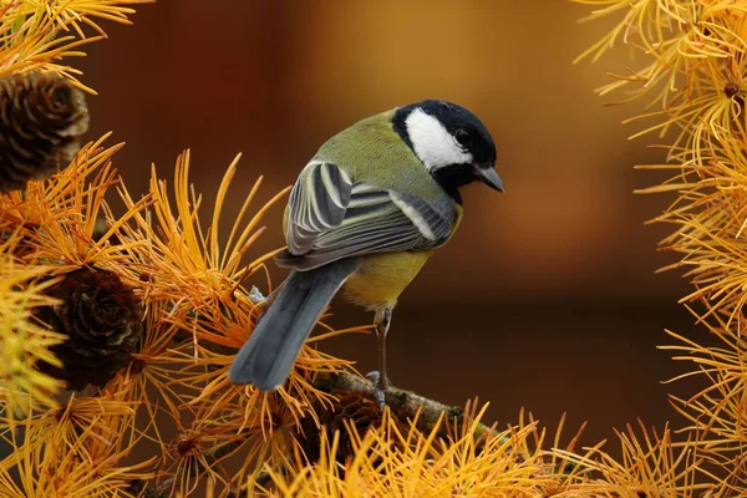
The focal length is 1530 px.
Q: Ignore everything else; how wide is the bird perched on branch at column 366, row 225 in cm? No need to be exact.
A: 5
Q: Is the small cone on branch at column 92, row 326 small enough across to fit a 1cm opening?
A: No
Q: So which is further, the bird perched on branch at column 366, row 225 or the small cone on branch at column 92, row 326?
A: bird perched on branch
